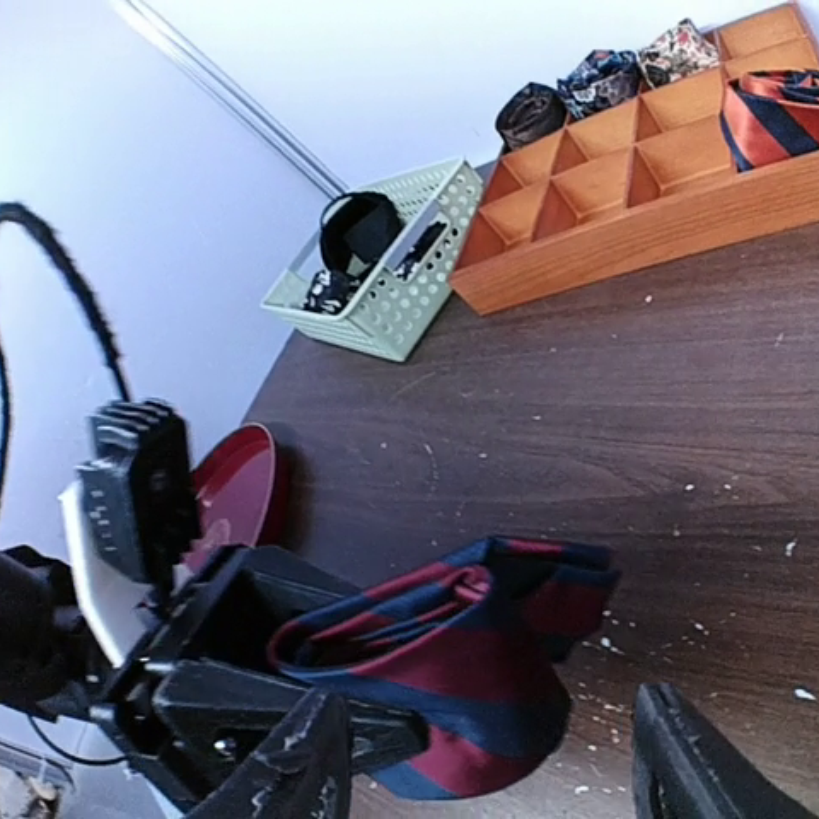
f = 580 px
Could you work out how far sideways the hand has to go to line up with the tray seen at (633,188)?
11.3 cm right.
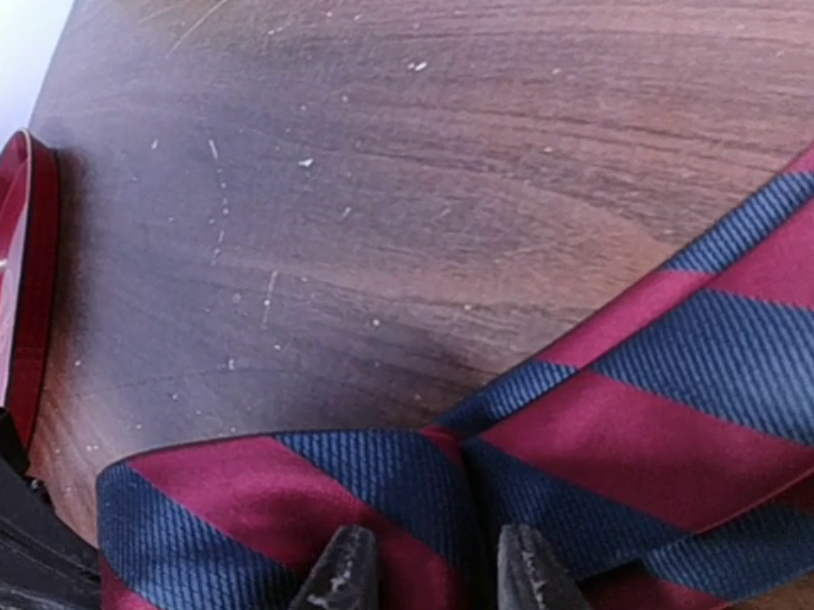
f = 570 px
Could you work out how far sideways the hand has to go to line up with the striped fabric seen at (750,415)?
5.0 cm right.
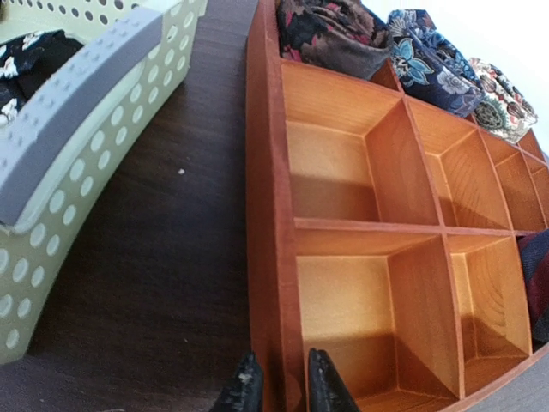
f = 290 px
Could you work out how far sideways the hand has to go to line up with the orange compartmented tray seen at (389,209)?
6.2 cm right.
